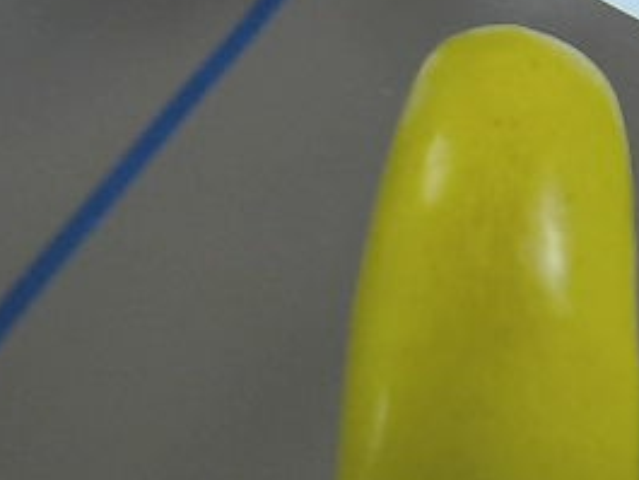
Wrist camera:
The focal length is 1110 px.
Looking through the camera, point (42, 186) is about 16.4in away.
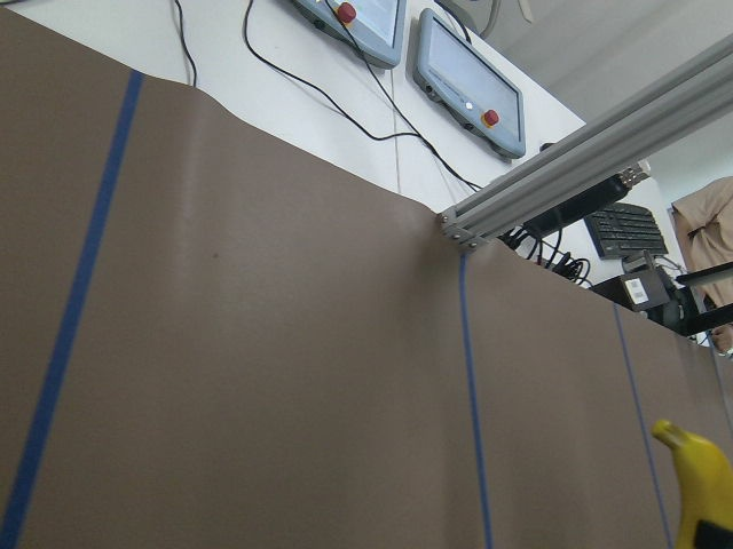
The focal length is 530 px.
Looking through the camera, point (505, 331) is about 25.8in away.
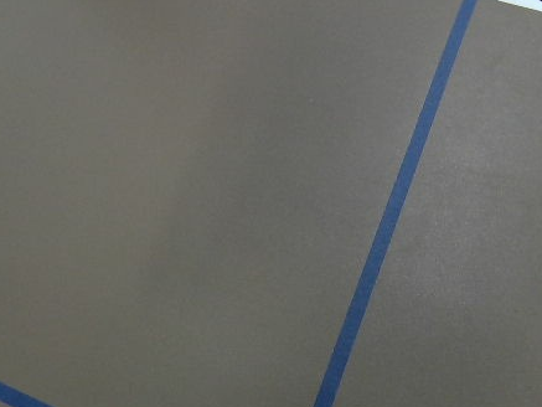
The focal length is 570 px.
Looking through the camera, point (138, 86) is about 16.9in away.
